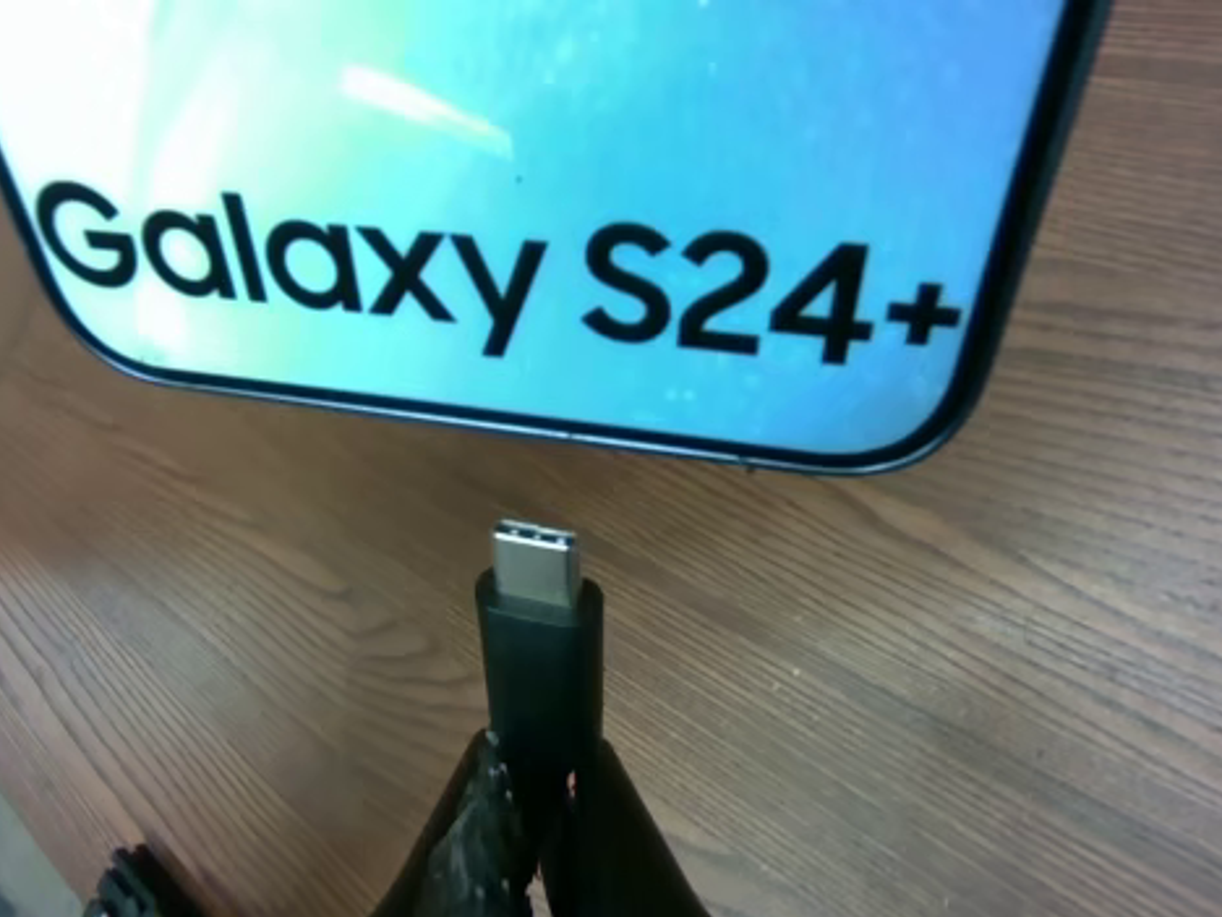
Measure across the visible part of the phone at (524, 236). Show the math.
True size ~ 7.2 cm
Endpoints: (24, 236), (1032, 236)
Size in the image = 1032 - 24 = 1008 px
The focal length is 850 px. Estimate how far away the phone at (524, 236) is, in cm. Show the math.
Distance from the camera = focal length * true size / size in the image = 850 * 7.2 / 1008 = 6.1 cm
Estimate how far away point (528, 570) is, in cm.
8.4
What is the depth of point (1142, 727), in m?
0.300
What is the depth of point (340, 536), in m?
0.500
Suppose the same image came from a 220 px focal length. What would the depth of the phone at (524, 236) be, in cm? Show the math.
Distance from the camera = focal length * true size / size in the image = 220 * 7.2 / 1008 = 1.6 cm
